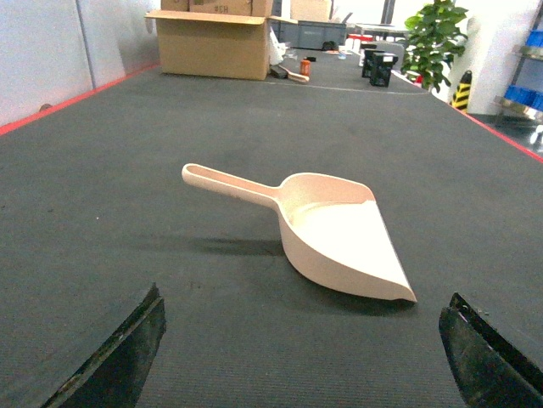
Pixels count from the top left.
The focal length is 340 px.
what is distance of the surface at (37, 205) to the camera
51.2 centimetres, roughly.
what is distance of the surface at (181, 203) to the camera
54.1 centimetres, roughly.
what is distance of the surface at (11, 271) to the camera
39.0 centimetres, roughly.
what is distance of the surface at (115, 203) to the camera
53.0 centimetres, roughly.
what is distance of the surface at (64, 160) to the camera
66.2 centimetres, roughly.
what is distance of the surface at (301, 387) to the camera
29.5 centimetres, roughly.
